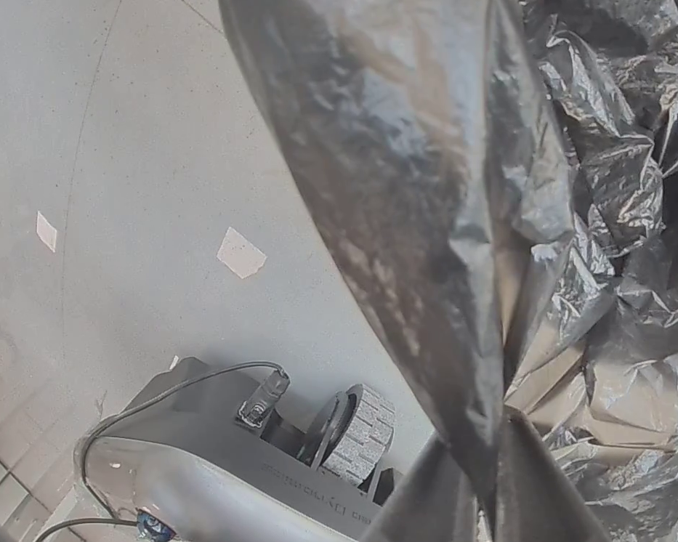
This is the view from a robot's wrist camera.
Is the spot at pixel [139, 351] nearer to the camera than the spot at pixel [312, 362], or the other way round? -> the spot at pixel [312, 362]
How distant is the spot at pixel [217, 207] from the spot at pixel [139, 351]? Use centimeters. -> 37.7 centimetres
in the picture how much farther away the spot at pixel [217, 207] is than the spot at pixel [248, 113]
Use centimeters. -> 7.2 centimetres
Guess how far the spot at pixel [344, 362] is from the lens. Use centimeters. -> 54.6 centimetres
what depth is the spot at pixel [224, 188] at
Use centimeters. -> 47.3 centimetres
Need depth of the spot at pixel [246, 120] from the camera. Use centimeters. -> 42.1 centimetres
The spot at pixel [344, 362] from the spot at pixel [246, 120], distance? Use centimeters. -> 33.9 centimetres
